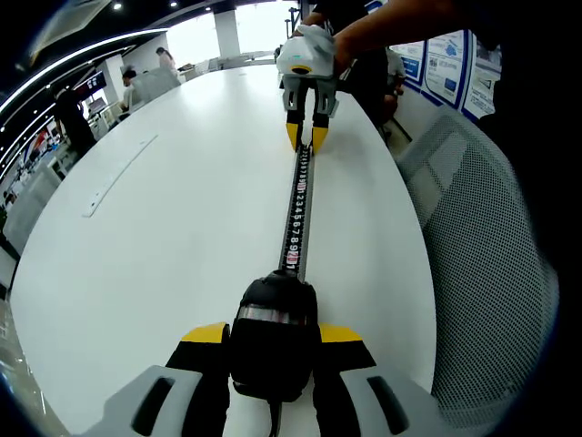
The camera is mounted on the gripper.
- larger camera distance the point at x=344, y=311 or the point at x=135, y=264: the point at x=135, y=264
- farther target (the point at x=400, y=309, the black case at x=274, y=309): the point at x=400, y=309
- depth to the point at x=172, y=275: 7.5 inches
